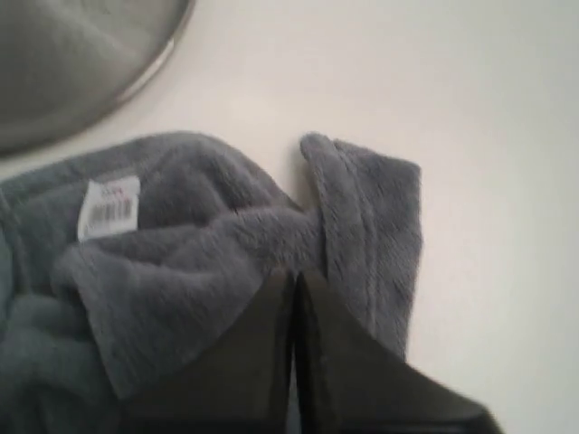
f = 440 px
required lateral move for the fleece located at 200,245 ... left
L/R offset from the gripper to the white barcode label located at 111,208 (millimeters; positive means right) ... -95
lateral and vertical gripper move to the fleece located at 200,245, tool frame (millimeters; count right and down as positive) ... [-43, 24]
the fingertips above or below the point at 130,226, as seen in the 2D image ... below
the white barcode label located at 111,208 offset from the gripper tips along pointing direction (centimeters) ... 12.5
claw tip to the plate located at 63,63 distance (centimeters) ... 25.3
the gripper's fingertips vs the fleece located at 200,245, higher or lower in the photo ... lower
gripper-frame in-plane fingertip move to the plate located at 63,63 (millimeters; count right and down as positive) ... [-143, -54]
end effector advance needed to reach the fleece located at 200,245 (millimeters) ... 95
